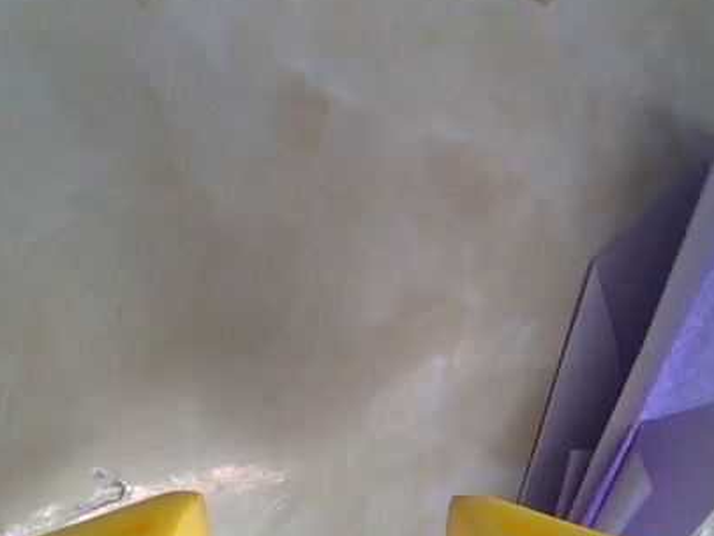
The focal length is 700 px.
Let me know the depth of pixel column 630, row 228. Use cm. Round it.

About 19 cm.

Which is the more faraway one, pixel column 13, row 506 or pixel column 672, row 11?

Pixel column 672, row 11.

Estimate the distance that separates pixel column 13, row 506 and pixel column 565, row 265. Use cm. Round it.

About 13 cm.

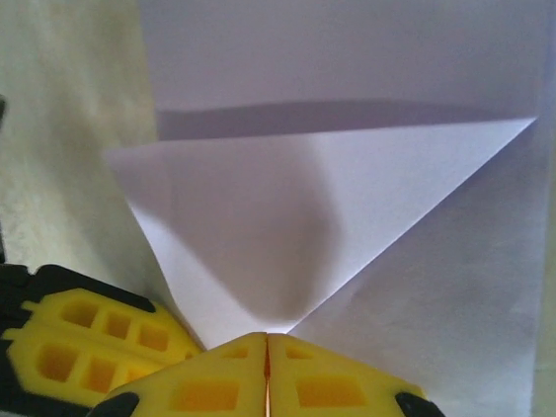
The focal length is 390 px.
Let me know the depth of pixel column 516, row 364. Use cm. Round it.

About 7 cm.

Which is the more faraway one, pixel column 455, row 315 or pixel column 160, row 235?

Pixel column 160, row 235.

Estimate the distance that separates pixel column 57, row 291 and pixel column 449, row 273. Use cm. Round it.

About 11 cm.

